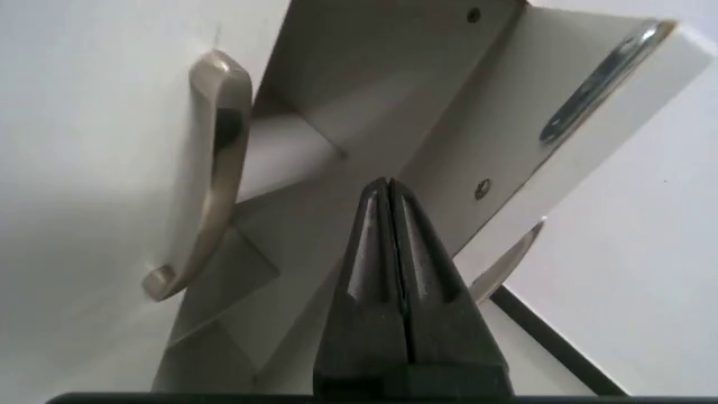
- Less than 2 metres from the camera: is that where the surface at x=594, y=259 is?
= yep
